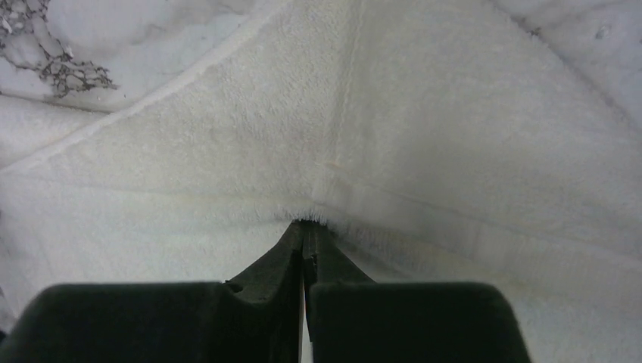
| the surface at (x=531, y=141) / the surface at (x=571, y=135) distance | 1.0 cm |
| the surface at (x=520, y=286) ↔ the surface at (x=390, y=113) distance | 8.0 cm |
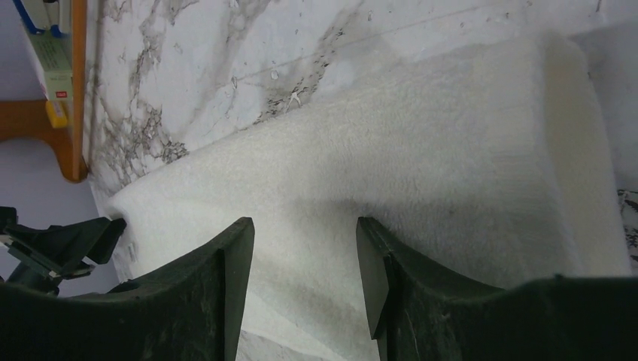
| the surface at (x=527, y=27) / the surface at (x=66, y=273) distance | 55.7 cm |
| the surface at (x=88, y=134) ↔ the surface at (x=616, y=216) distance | 69.1 cm |
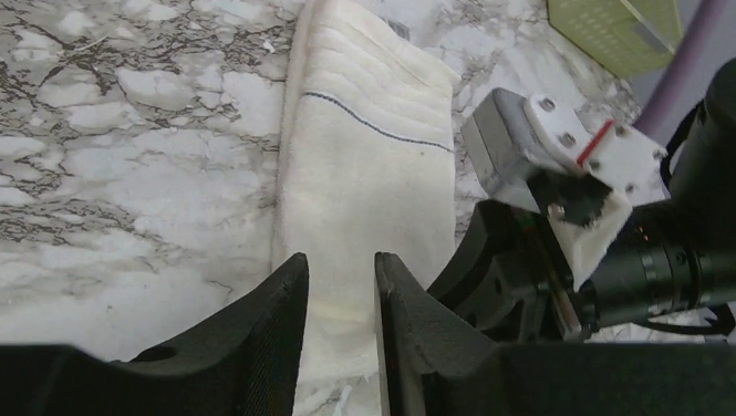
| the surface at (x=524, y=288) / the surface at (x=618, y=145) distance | 7.0 cm |
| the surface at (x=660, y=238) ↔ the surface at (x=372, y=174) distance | 17.1 cm |
